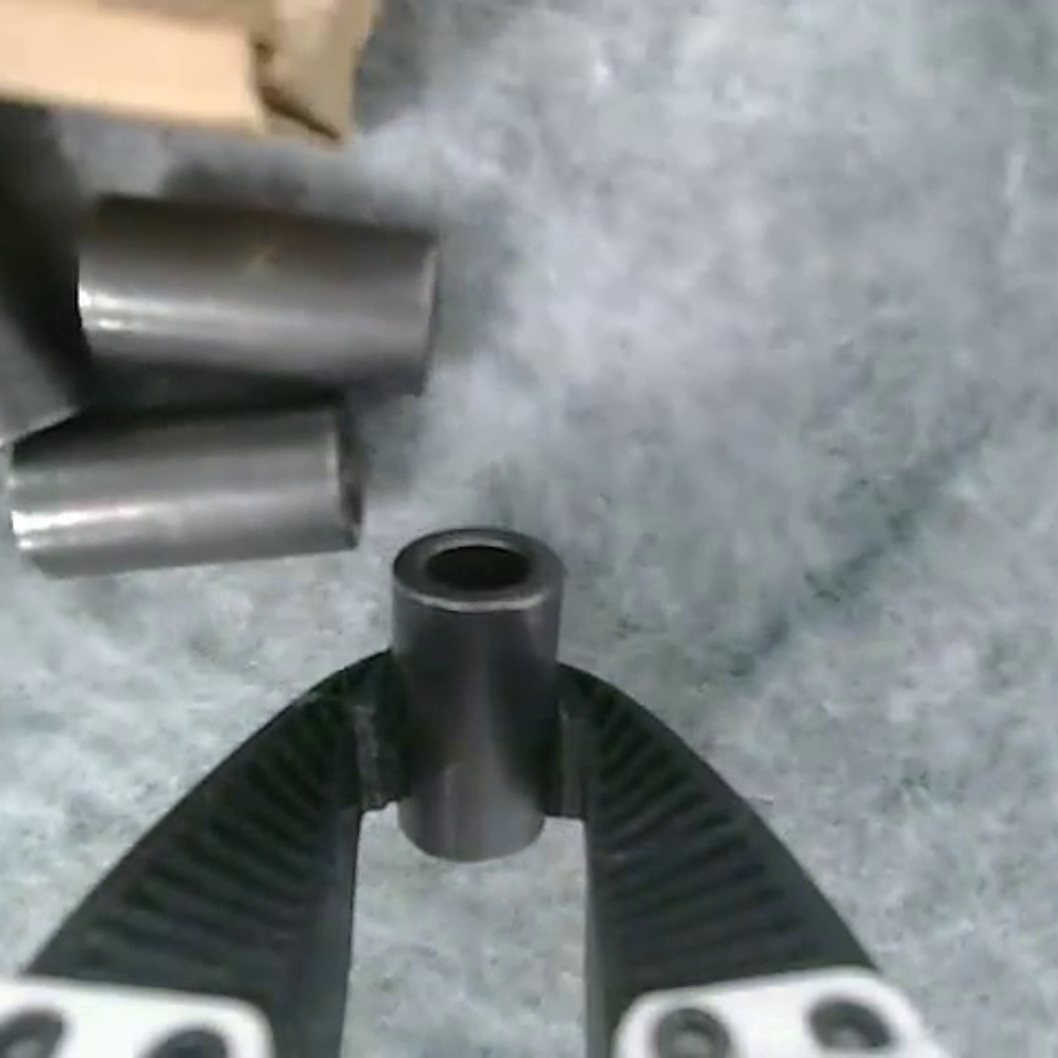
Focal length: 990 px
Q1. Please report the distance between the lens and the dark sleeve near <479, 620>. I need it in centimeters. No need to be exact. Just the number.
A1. 10

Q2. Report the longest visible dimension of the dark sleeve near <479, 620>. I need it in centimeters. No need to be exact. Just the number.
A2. 4

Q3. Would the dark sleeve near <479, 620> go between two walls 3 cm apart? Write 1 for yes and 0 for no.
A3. 1

